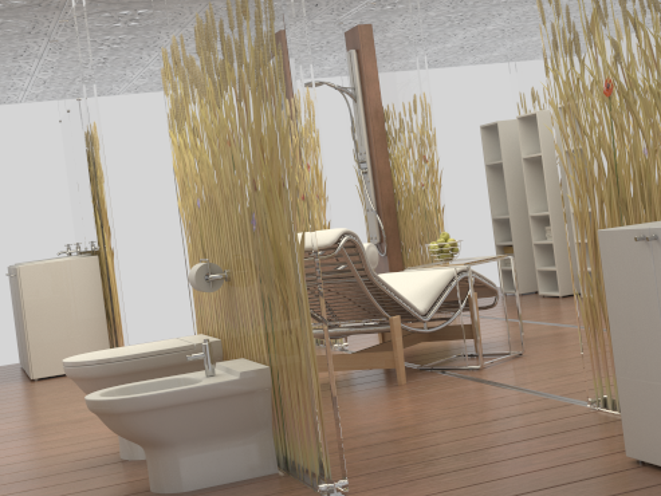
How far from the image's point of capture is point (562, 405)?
4.76 meters

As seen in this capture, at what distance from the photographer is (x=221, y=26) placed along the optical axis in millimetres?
4222

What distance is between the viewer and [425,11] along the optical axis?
39.1ft

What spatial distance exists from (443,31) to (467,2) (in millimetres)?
1864

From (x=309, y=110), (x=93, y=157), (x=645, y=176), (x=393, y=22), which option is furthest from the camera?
(x=393, y=22)

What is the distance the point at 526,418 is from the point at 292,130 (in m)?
1.57

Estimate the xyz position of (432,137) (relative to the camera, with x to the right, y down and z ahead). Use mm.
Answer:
(782, -849, 9068)

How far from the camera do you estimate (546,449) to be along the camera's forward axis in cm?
401

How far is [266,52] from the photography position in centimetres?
372

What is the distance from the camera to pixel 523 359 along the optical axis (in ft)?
20.3

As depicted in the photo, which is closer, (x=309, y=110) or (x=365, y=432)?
(x=365, y=432)

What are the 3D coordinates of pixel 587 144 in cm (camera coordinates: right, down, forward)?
(95, -38, 435)

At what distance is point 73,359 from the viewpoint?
4.87 meters

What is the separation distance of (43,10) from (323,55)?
5.25 m

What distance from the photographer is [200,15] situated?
4.53 meters

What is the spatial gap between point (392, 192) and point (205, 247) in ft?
16.3

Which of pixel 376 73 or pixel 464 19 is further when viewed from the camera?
pixel 464 19

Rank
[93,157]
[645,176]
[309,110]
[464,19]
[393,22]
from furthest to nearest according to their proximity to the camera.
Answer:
[464,19] > [393,22] > [93,157] > [309,110] > [645,176]

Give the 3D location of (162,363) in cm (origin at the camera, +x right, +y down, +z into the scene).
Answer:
(-67, 46, 482)

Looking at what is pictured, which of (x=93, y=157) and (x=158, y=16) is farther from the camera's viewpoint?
(x=93, y=157)

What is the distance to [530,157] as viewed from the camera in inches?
370

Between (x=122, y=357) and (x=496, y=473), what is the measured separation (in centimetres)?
170

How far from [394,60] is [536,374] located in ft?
14.3
